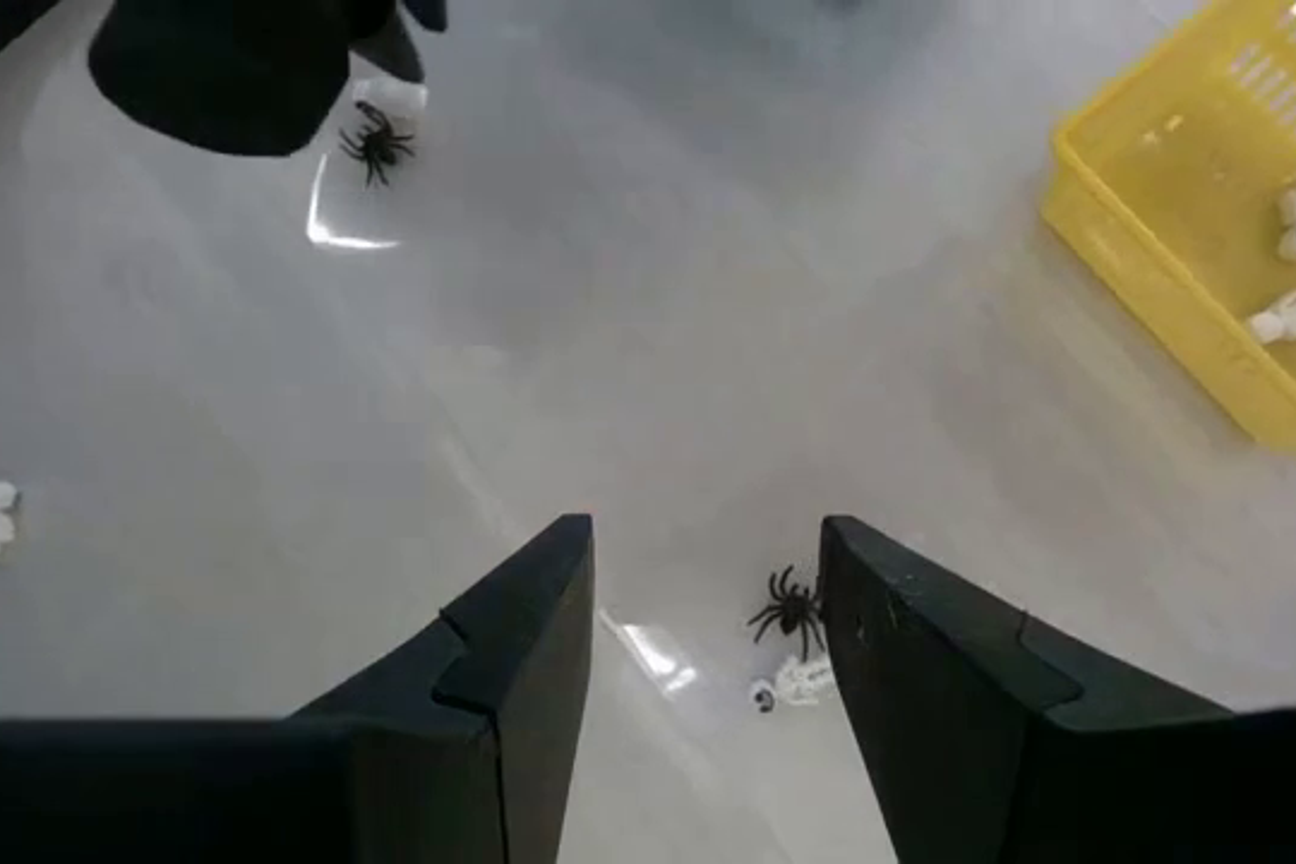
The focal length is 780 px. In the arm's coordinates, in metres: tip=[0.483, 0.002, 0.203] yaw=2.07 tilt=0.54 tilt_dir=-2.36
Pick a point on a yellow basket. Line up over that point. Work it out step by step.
Yellow basket: at (1275, 94)
Going straight down, the gripper lands at: (762, 554)
Gap right in the image ≈ 0.197 m
Gap up in the image ≈ 0.171 m
Image right, in the arm's axes = (cos(yaw), sin(yaw)) = (cos(2.07), sin(2.07)) = (-0.479, 0.878)
Image up, in the arm's axes = (-sin(yaw), cos(yaw)) = (-0.878, -0.479)
Move = gap right × image right + gap up × image up = 0.197 × (-0.479, 0.878) + 0.171 × (-0.878, -0.479) = (-0.245, 0.091) m
Target = tip + move = (0.483, 0.002) + (-0.245, 0.091) = (0.238, 0.093) m
Distance to move = √((-0.245)² + 0.091²) = 0.261 m
Lined up before the move (within 0.02 m)? 0.261 ≥ 0.02, so no
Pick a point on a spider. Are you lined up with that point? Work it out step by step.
Spider: at (380, 142)
Going straight down, the gripper lands at: (762, 554)
Gap right in the image ≈ -0.161 m
Gap up in the image ≈ 0.178 m
Image right, in the arm's axes = (cos(yaw), sin(yaw)) = (cos(2.07), sin(2.07)) = (-0.479, 0.878)
Image up, in the arm's axes = (-sin(yaw), cos(yaw)) = (-0.878, -0.479)
Move = gap right × image right + gap up × image up = -0.161 × (-0.479, 0.878) + 0.178 × (-0.878, -0.479) = (-0.079, -0.227) m
Target = tip + move = (0.483, 0.002) + (-0.079, -0.227) = (0.404, -0.225) m
Distance to move = √((-0.079)² + (-0.227)²) = 0.240 m
Lined up (within 0.02 m)? 0.240 ≥ 0.02, so no
